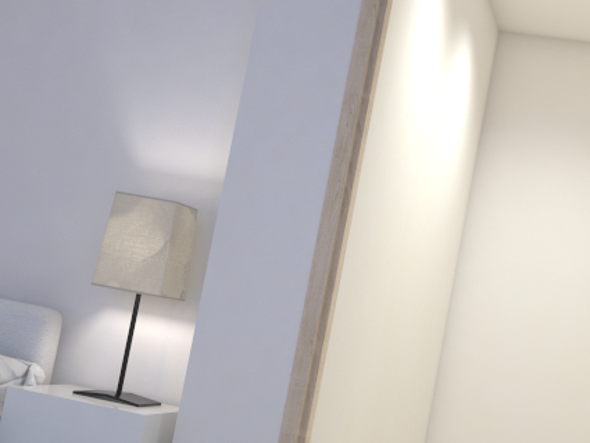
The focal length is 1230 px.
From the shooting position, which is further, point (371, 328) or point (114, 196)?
point (371, 328)

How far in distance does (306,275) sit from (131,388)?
0.75m

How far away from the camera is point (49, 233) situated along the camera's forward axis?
3854 mm

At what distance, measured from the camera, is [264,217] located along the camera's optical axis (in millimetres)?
3376

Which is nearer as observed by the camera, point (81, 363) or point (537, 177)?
point (81, 363)

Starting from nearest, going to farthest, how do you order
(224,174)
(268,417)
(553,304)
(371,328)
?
(268,417), (224,174), (371,328), (553,304)

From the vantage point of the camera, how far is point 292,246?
11.0 ft

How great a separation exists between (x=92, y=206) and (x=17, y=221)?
0.82 feet

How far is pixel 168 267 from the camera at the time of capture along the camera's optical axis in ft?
11.4

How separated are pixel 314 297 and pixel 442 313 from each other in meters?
2.56

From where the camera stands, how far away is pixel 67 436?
3.32 metres

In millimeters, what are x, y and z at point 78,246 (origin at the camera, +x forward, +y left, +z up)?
(3825, 664, -76)

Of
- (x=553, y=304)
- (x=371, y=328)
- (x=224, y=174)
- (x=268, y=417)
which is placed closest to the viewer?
(x=268, y=417)

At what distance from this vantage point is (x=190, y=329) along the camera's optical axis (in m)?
3.70

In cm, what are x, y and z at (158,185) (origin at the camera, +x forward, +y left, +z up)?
(378, 41, 11)

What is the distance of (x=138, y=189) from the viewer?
3.80 m

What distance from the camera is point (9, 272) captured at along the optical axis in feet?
12.7

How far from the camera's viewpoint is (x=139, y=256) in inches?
137

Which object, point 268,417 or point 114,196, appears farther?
point 114,196

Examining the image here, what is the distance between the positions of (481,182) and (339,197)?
2.83 metres

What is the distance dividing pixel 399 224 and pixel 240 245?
1074 mm

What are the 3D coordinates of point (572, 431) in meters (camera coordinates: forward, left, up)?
(5.79, -1.32, -1.00)

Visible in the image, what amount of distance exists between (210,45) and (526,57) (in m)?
2.68
